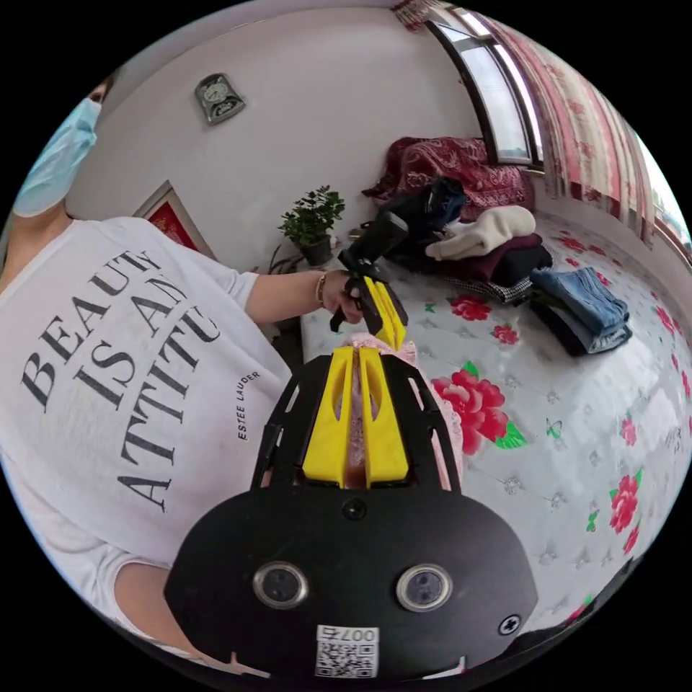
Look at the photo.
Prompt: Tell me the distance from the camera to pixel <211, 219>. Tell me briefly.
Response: Somewhere near 107.7cm.

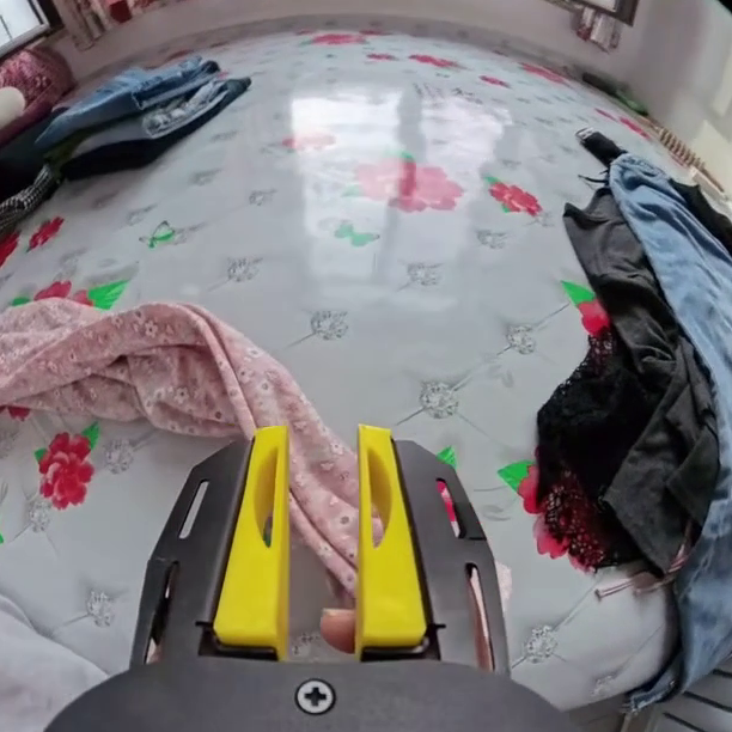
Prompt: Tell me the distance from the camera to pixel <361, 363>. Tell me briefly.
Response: Somewhere near 30.1cm.

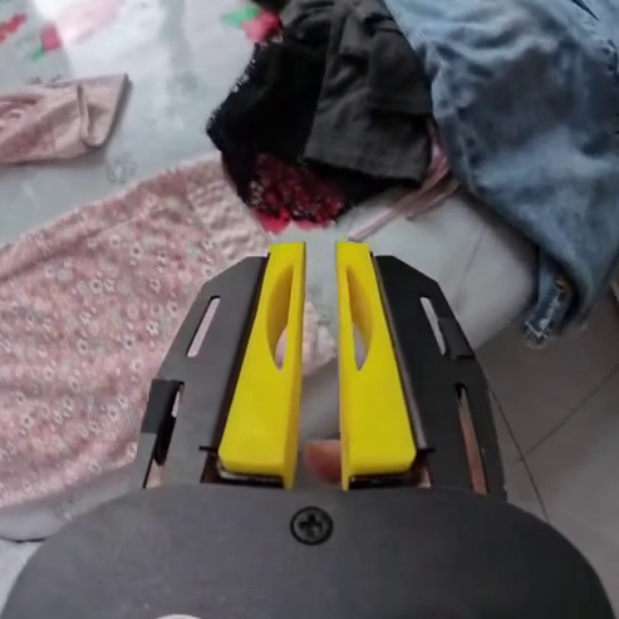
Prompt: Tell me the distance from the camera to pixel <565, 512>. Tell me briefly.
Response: Somewhere near 113.4cm.

